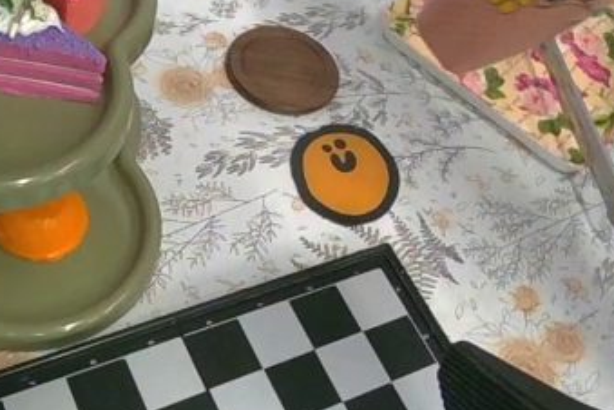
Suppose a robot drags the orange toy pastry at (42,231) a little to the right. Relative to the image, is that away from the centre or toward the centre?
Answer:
Toward the centre.
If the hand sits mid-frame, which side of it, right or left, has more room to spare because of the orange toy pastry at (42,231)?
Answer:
Right.
